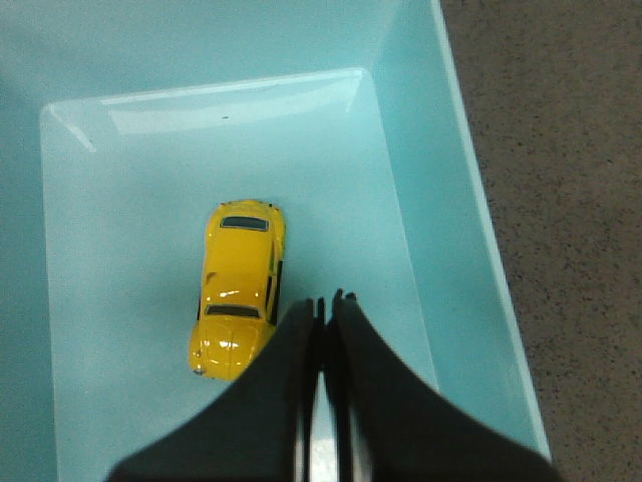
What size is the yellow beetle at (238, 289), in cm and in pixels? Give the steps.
Physical size ≈ 10.1 cm
Endpoints: (226, 378), (252, 199)
Size in the image = √((252 − 226)² + (378 − 199)²) = 181 px
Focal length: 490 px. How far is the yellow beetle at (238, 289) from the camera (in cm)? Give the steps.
Distance = focal length × physical size ÷ size in the image = 490 × 10.1 ÷ 181 = 27.3 cm
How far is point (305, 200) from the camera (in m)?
0.319
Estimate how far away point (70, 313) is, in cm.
28.9
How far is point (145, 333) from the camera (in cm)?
29.0
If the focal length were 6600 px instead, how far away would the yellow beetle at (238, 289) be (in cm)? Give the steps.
Distance = focal length × physical size ÷ size in the image = 6600 × 10.1 ÷ 181 = 368.3 cm
